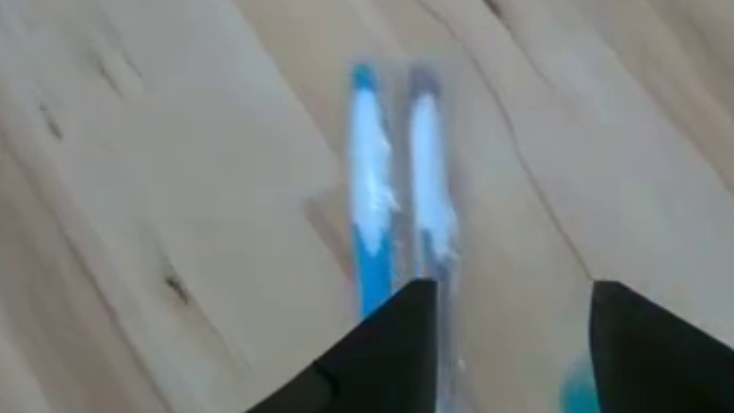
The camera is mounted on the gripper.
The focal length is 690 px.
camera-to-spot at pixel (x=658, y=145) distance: 0.245 metres
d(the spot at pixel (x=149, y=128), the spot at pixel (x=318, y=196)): 0.067 metres
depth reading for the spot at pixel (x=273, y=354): 0.250 metres
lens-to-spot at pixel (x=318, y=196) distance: 0.255 metres
